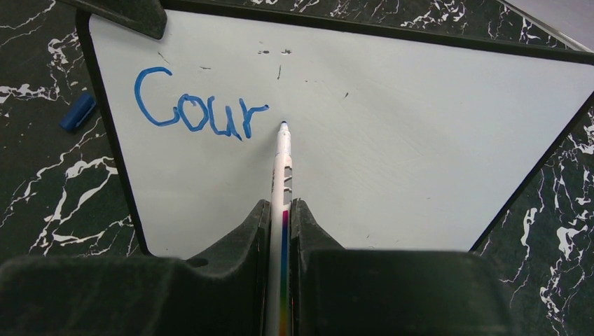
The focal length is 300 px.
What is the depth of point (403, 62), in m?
0.170
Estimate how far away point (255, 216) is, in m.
0.118
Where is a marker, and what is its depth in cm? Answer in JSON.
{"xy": [279, 322], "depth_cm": 9.9}
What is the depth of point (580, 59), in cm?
17.6
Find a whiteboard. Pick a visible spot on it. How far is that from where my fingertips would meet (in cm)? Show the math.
Where the fingertips would meet: at (281, 207), depth ~ 14.9 cm
Whiteboard: at (427, 122), depth ~ 19.4 cm
Forward = object depth - fingertip depth = 19.4 - 14.9 = 4.5 cm
Right of the fingertips ~ 9.1 cm
Down from the fingertips ~ -4.9 cm
Distance = sqrt(forward**2 + right**2 + down**2) = sqrt(4.5**2 + 9.1**2 + (-4.9)**2) = 11.3 cm
